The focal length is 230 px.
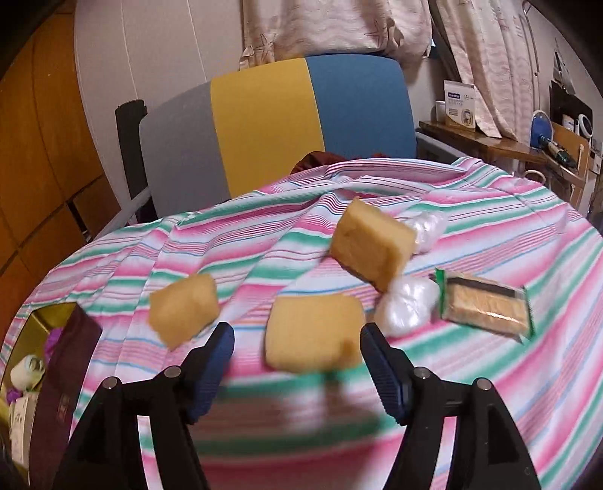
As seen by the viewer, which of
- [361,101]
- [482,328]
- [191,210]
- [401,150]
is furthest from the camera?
[191,210]

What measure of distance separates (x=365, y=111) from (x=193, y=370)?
0.890 metres

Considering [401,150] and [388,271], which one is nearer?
[388,271]

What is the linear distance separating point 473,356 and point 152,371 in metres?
0.287

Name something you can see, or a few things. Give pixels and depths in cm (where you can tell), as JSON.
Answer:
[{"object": "cracker packet", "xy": [486, 305], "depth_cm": 14.6}, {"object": "dark maroon lid", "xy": [64, 377]}]

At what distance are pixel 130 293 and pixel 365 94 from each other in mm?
903

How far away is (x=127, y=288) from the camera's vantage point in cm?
26.3

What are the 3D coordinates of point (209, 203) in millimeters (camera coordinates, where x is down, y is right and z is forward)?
(-240, -344, 857)

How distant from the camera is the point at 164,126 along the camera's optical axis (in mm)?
712

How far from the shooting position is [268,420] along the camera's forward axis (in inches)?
5.17

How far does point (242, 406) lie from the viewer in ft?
0.459

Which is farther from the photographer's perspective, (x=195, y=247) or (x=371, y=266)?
(x=195, y=247)

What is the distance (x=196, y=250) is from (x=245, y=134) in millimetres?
601

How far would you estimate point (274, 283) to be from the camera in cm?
22.3

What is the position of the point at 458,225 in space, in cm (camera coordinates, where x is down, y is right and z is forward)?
(-5.3, 22.3, 25.9)

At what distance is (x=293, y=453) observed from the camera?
11.1 centimetres

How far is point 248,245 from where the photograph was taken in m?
0.291

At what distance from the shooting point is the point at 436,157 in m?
0.631
